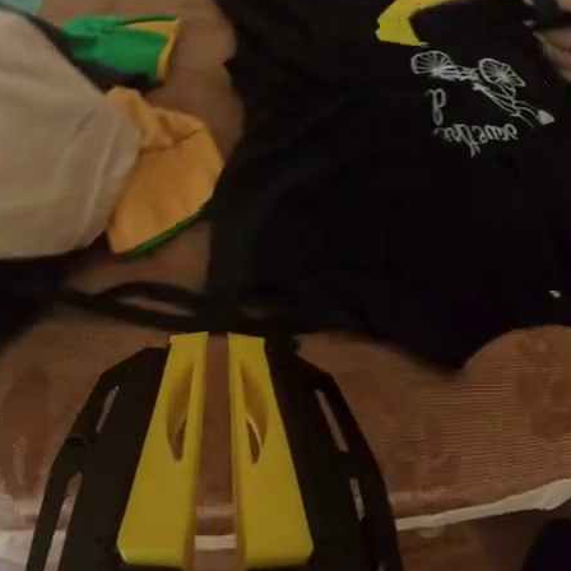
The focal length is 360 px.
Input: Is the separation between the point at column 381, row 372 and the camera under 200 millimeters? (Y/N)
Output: N
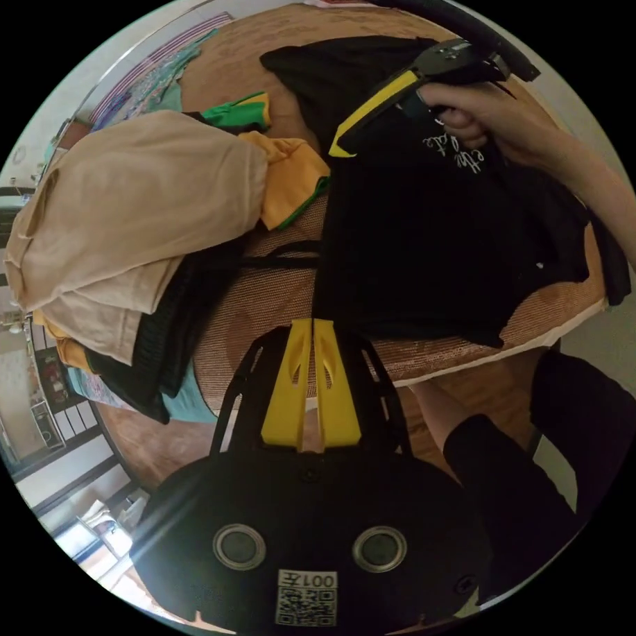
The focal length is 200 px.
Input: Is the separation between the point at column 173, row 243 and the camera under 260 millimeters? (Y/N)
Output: Y
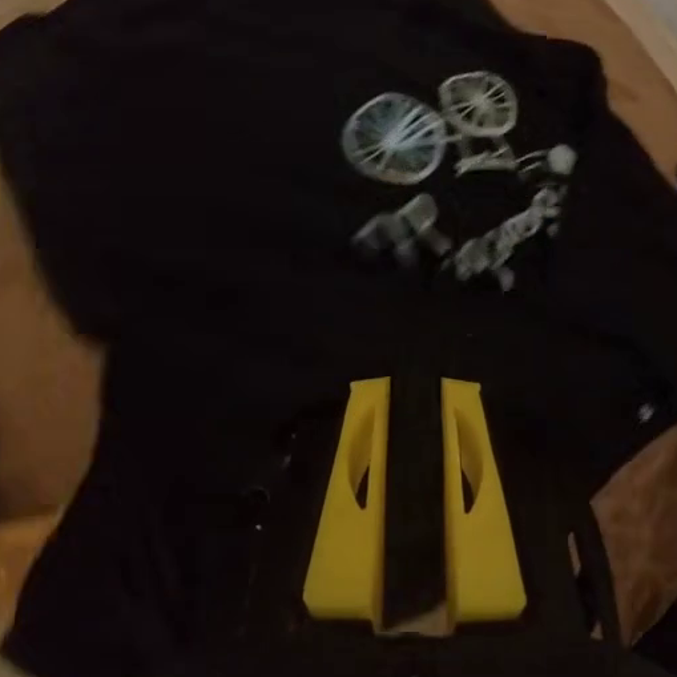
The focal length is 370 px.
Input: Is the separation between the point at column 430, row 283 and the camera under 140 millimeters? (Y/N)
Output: N
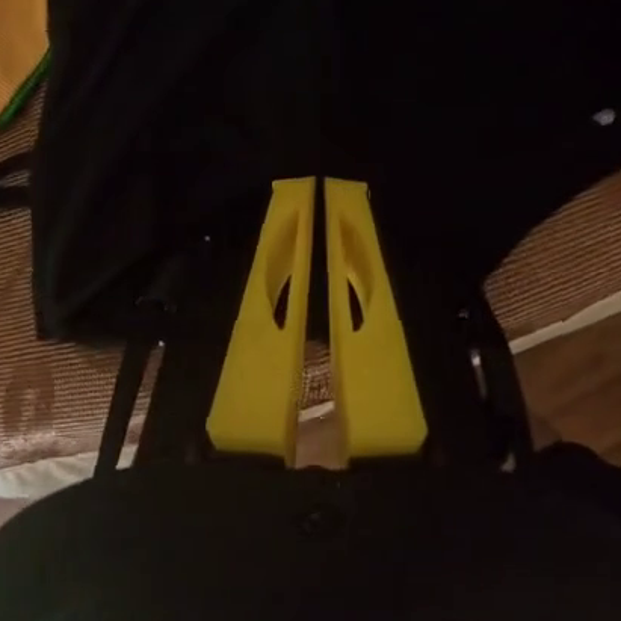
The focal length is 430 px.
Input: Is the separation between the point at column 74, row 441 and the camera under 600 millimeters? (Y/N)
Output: Y
